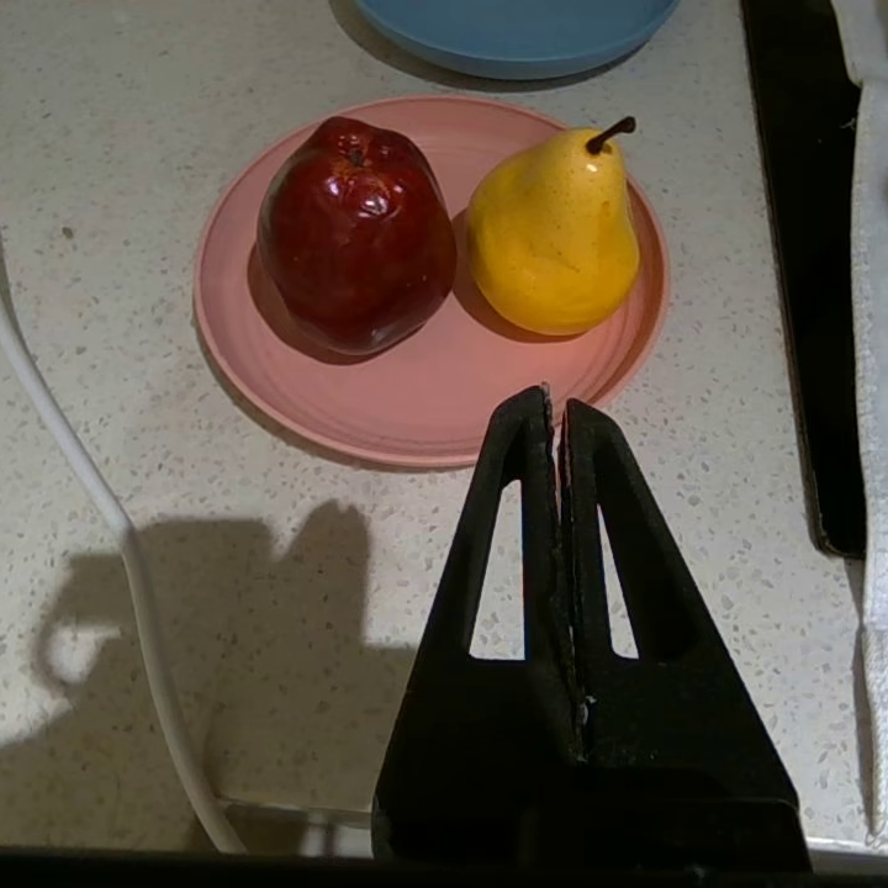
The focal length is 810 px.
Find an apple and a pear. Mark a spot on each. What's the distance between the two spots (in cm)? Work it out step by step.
Apple: at (353, 220), depth ≈ 27.1 cm
Pear: at (550, 232), depth ≈ 29.1 cm
Difference across the image ≈ 6.9 cm
Depth difference = 29.1 − 27.1 = 2.0 cm
Distance = √(difference across the image² + depth difference²) = √(6.9² + 2.0²) = 7.2 cm
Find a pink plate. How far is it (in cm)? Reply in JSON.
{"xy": [397, 408], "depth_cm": 32.3}
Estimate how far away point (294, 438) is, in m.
0.320
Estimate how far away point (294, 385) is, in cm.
32.4
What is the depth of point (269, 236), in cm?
28.5
